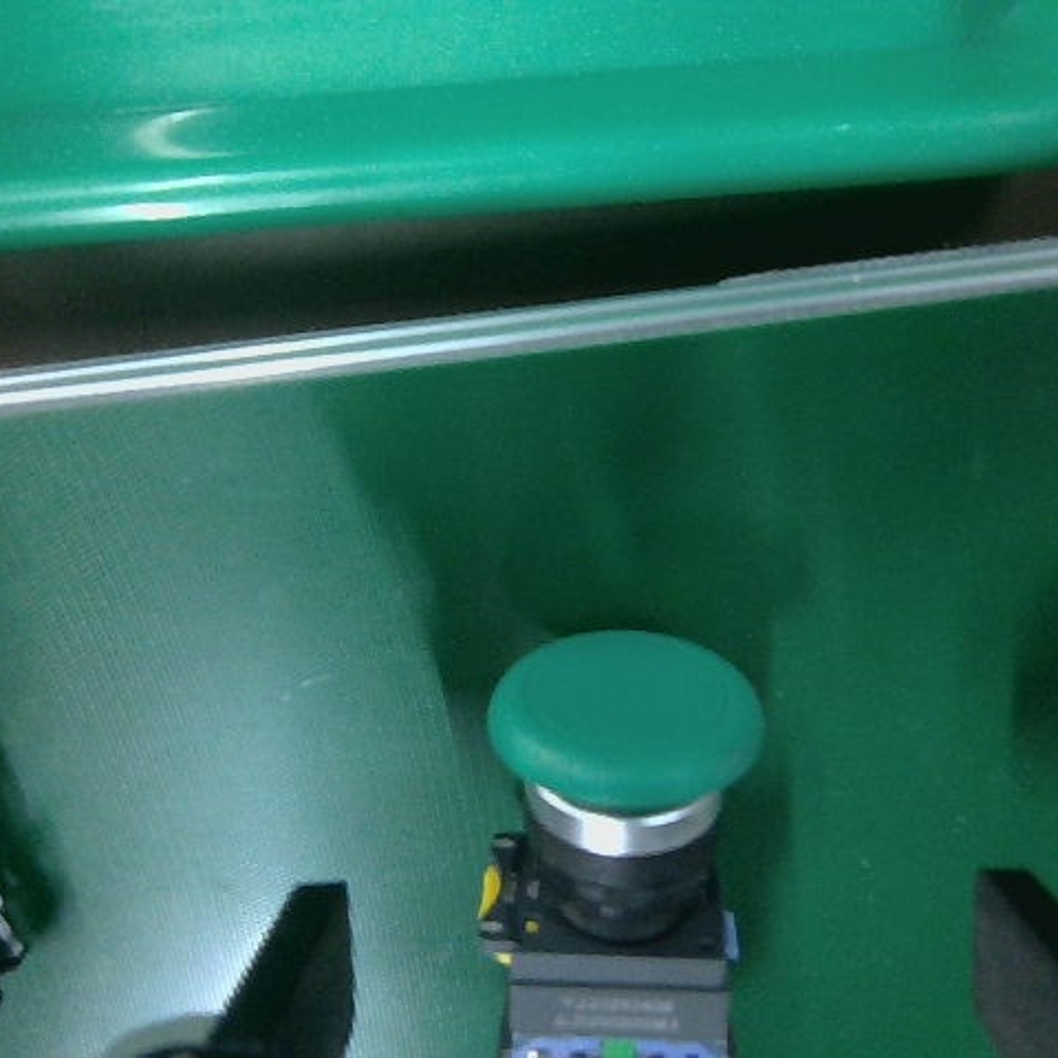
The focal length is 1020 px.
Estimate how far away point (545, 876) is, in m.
0.144
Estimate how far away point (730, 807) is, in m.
0.169
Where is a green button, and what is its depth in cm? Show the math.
Pixel: (627, 721)
Endpoints: (490, 720), (761, 720)
Apparent size = 761 - 490 = 271 px
Real size ≈ 3.8 cm
Distance from the camera = focal length · real size / apparent size = 1020 · 3.8 / 271 = 14.3 cm
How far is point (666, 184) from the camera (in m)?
0.173
